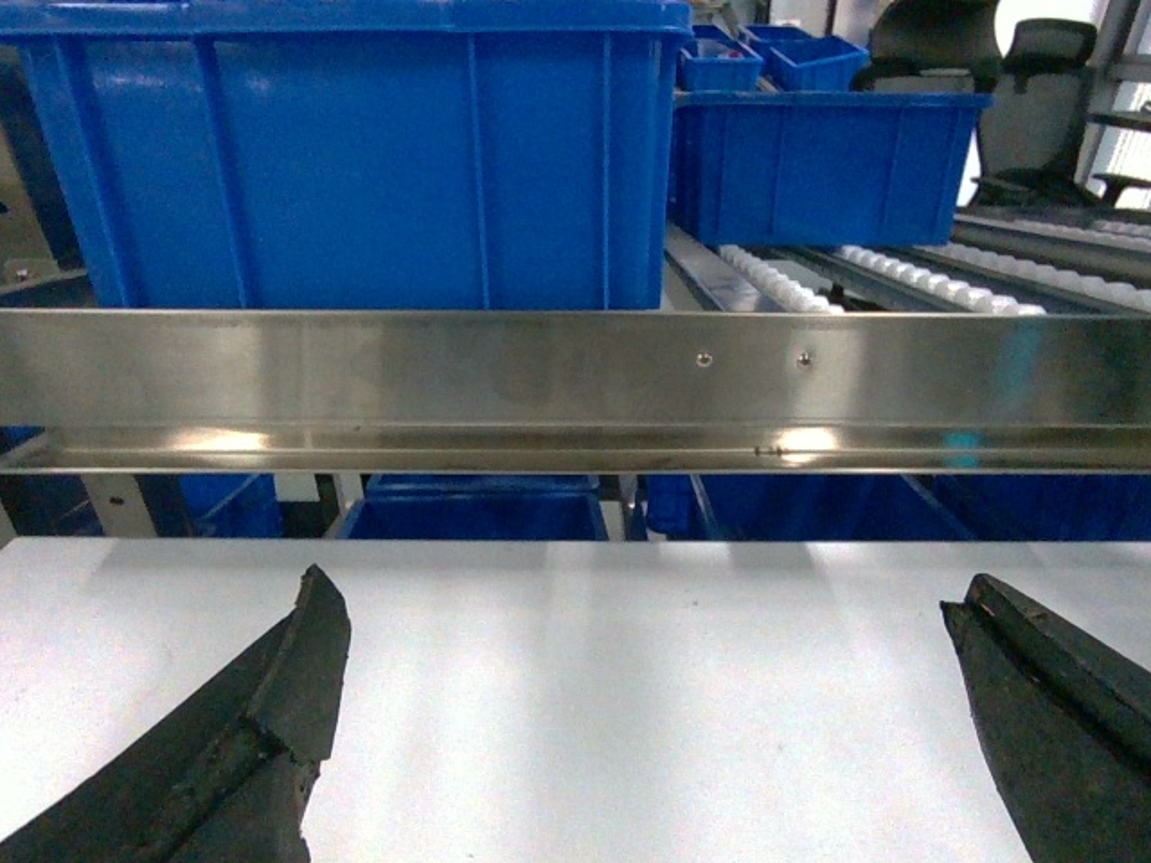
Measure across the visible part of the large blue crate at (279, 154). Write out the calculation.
Actual size ≈ 32.5 cm
Endpoints: (53, 154), (666, 154)
Size in the image = 666 − 53 = 613 px
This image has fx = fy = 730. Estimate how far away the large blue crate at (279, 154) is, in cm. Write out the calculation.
Distance from the camera = focal length × actual size ÷ size in the image = 730 × 32.5 ÷ 613 = 38.7 cm
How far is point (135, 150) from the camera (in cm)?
37.5
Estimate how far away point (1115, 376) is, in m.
0.426
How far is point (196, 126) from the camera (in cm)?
36.8
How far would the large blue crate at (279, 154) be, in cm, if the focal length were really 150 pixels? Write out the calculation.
Distance from the camera = focal length × actual size ÷ size in the image = 150 × 32.5 ÷ 613 = 8.0 cm
